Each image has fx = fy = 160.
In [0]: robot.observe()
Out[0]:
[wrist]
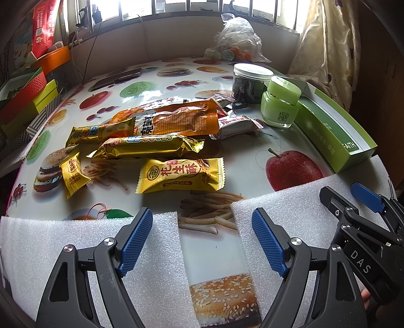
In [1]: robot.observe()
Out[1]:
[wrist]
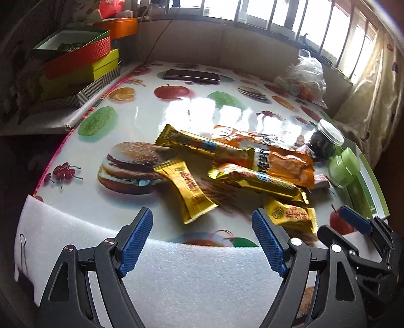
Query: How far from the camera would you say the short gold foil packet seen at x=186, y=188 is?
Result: It's about 15.6 cm away.
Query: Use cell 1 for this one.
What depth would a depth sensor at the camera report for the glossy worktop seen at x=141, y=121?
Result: 24.3 cm.
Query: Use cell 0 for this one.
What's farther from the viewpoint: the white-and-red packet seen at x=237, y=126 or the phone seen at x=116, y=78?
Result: The phone is the more distant one.
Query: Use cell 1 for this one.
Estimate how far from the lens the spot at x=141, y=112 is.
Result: Around 25.9 cm.
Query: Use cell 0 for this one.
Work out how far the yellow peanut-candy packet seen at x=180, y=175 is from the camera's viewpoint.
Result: Maybe 13.1 cm.
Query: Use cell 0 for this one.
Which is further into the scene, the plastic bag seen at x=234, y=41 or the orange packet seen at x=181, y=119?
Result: That's the plastic bag.
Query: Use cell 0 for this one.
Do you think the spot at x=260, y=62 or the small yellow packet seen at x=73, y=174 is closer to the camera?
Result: It's the small yellow packet seen at x=73, y=174.
